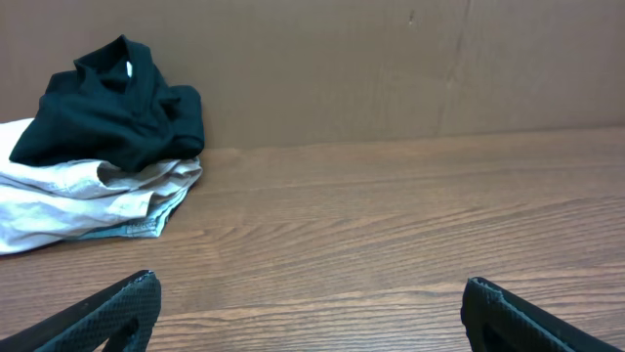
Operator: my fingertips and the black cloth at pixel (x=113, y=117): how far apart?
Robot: It's 363 mm.
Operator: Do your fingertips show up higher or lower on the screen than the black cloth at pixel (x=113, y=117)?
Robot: The fingertips are lower in the 2D image.
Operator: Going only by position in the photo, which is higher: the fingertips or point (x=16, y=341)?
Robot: In the photo, the fingertips appear higher than point (x=16, y=341).
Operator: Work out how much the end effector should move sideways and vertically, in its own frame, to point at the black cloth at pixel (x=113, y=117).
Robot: It's 228 mm to the left and 26 mm down.
